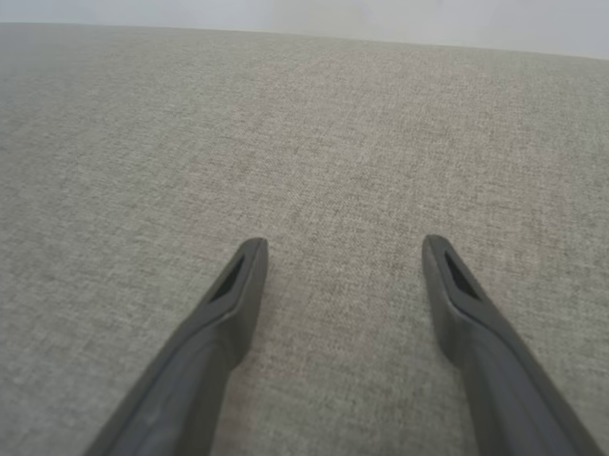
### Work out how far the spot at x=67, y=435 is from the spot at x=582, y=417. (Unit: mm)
roughly 108mm

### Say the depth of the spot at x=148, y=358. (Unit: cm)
roughly 9.7cm

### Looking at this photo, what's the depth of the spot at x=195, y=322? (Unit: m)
roughly 0.084m

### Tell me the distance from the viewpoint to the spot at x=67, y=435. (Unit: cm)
roughly 8.8cm

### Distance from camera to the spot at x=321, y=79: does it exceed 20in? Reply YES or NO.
NO

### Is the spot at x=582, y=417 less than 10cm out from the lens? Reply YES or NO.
YES

